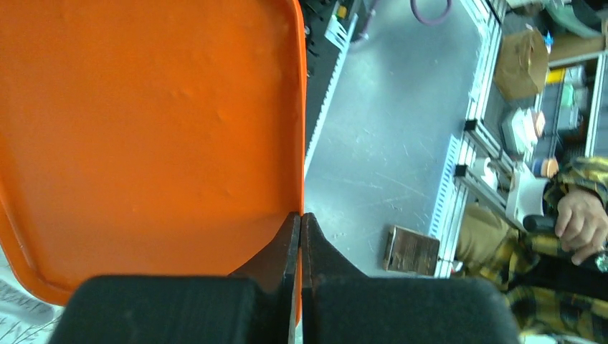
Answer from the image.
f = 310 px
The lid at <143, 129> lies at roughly one hundred forty millimetres from the camera.
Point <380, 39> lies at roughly five hundred fifteen millimetres from the camera.
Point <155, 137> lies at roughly one hundred forty-two millimetres from the camera.
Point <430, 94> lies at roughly six hundred eleven millimetres from the camera.
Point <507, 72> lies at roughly two thousand seven hundred two millimetres from the camera.
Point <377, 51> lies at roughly five hundred ten millimetres from the camera.
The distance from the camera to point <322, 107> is four hundred thirty-eight millimetres.
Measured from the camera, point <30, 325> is two hundred fifty-five millimetres away.
